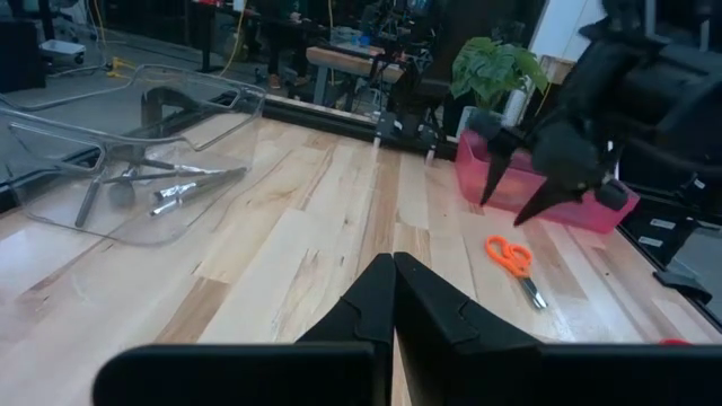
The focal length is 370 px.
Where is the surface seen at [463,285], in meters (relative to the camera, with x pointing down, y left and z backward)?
(0.085, -0.107, -0.394)

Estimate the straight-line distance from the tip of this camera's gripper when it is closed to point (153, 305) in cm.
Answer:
25.8

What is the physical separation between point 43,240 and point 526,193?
593mm

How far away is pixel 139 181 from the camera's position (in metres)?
0.340

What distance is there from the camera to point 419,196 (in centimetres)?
57.4

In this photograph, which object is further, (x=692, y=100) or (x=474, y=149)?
(x=474, y=149)

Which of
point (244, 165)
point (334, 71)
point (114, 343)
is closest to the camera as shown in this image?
point (114, 343)

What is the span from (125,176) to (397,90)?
0.517m

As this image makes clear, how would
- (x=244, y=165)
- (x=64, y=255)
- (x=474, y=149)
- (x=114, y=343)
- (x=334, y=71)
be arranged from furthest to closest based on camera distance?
(x=334, y=71) > (x=474, y=149) > (x=244, y=165) > (x=64, y=255) > (x=114, y=343)

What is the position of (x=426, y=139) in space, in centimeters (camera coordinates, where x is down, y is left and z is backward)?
(-13.8, -13.0, -74.8)

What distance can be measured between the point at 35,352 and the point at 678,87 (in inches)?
19.54

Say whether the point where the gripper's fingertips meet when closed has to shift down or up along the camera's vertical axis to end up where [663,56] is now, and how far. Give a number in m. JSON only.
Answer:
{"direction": "up", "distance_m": 0.140}

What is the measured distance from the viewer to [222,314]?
0.294m

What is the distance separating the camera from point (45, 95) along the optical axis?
3083mm

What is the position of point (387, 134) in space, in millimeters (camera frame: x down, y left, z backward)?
(-148, -49, -750)

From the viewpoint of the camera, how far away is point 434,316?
67mm

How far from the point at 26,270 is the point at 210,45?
15.253 ft

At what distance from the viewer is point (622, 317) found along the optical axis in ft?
1.312

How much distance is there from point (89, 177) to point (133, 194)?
0.037 m

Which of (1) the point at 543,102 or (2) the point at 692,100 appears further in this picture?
(1) the point at 543,102

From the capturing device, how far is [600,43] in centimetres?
33.1

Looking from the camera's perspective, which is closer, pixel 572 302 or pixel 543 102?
pixel 572 302

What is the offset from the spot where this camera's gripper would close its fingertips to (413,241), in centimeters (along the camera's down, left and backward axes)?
(2.4, -5.2, -34.4)

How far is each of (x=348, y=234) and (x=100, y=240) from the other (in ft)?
0.815

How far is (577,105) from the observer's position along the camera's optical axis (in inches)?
13.43

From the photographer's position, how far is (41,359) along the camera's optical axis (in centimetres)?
23.4

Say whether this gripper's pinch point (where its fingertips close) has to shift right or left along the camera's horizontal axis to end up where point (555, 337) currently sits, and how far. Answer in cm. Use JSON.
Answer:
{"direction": "right", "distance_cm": 17.5}
